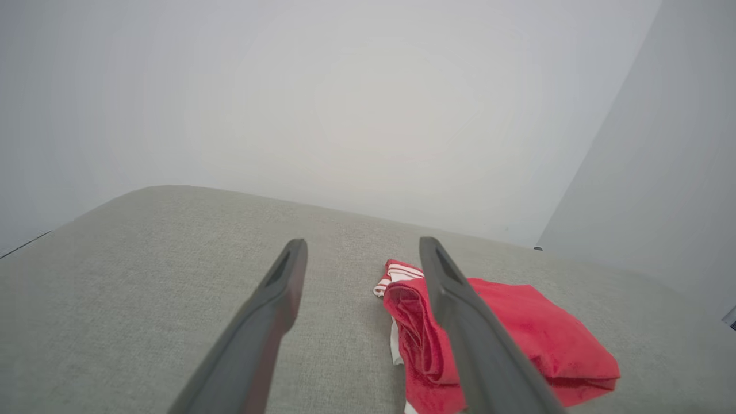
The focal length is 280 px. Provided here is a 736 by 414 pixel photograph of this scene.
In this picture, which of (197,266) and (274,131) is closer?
(197,266)

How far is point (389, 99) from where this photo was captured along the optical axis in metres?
0.586

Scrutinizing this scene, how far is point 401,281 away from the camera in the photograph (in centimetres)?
23.6

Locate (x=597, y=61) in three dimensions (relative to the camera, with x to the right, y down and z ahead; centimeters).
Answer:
(47.8, -28.5, 56.0)

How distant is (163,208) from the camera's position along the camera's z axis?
0.407 m

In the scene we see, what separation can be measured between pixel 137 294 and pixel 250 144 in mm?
431

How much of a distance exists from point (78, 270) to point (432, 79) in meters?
0.606

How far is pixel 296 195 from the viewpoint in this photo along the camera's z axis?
26.90 inches

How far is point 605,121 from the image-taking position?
61.5 centimetres

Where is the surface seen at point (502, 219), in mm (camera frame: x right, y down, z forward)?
(353, 52, 726)

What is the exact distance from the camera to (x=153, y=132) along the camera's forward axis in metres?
0.614

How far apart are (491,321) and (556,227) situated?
0.825 meters

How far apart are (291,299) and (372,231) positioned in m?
0.364

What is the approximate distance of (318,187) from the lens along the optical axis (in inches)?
26.57

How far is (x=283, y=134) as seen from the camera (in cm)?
62.0

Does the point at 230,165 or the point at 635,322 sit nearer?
the point at 635,322

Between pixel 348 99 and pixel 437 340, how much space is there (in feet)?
1.650

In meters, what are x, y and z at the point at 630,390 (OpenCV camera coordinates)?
(0.260, 0.188, 0.260)

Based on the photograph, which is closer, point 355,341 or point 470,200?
point 355,341

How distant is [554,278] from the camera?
42.1cm

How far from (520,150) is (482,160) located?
8.9 cm

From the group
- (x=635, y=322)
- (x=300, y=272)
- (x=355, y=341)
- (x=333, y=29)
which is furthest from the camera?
(x=333, y=29)

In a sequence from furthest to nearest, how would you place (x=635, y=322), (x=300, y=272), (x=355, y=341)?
1. (x=635, y=322)
2. (x=355, y=341)
3. (x=300, y=272)
